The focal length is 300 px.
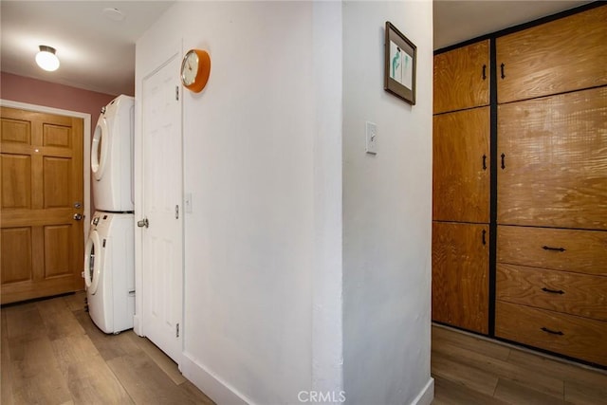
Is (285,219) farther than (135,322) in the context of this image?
No

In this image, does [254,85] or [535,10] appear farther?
[535,10]

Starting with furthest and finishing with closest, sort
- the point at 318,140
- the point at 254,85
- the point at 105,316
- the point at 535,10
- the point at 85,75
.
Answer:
the point at 85,75 → the point at 105,316 → the point at 535,10 → the point at 254,85 → the point at 318,140

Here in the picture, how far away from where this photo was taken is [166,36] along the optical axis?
78.7 inches

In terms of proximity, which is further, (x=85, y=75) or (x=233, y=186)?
(x=85, y=75)

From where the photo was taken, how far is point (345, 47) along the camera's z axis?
3.25ft

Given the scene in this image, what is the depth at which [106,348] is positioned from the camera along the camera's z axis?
2107mm

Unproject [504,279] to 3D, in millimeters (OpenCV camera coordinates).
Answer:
(1466, 561, 2162)

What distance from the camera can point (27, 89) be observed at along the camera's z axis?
9.94 ft

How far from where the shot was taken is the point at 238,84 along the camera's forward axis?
4.62 feet

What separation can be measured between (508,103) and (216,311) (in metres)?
2.39

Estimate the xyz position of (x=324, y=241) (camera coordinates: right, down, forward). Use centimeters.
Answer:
(7, 13, 102)

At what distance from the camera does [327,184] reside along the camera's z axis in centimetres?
101

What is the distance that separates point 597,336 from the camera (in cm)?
185

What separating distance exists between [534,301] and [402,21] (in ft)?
6.61

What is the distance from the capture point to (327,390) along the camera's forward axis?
1025 mm

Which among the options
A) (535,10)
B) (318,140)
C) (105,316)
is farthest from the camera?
(105,316)

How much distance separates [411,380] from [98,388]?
170 cm

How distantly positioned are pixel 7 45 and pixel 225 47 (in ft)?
7.53

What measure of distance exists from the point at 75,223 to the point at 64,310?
99 centimetres

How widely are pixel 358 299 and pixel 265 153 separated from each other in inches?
27.3

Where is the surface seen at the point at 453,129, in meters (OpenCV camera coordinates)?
(1.21, -0.59, 2.38)

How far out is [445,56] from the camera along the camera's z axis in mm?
2424
